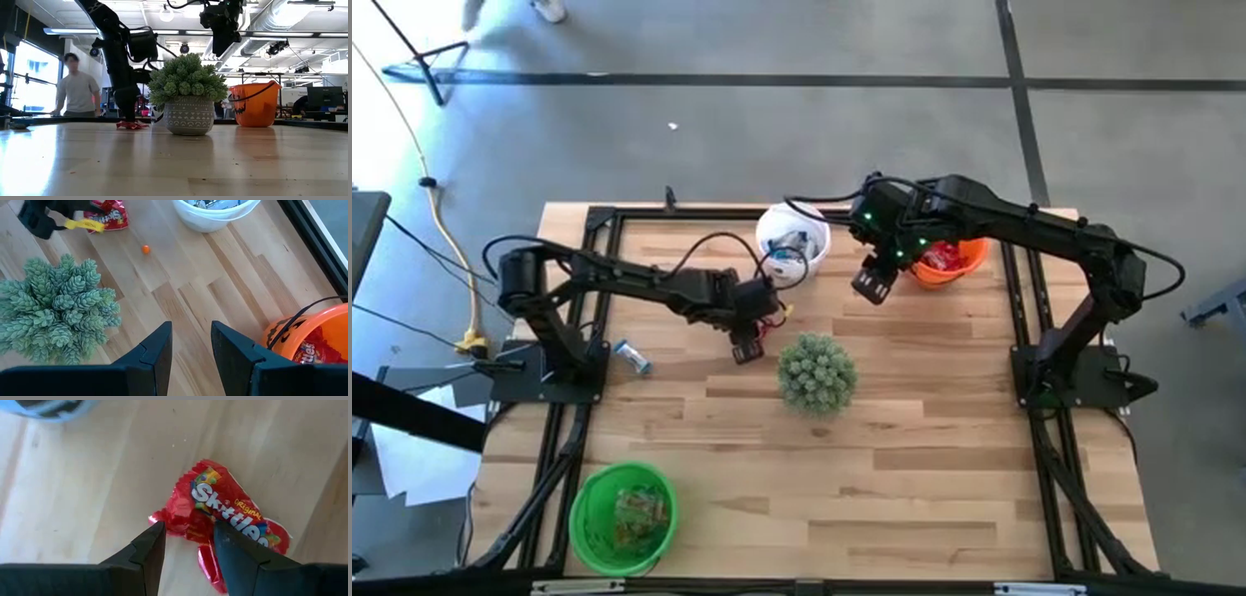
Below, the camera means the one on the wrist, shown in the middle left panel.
[request] How far in front of the end effector tip, along its axis, is the tiny orange sweet at (145,249)?
a: 8.2 centimetres b: 13.8 centimetres c: 39.0 centimetres d: 23.2 centimetres
[reply] d: 23.2 centimetres
[request] What's the lateral misalignment of the tiny orange sweet at (145,249) relative to the jaws?
a: 6.9 centimetres right b: 6.9 centimetres left
[reply] b: 6.9 centimetres left
[request] Tell me the up/down offset of the tiny orange sweet at (145,249) relative to the end effector's line of sight in the wrist image.
a: 2.5 centimetres down b: 2.5 centimetres up
[reply] b: 2.5 centimetres up
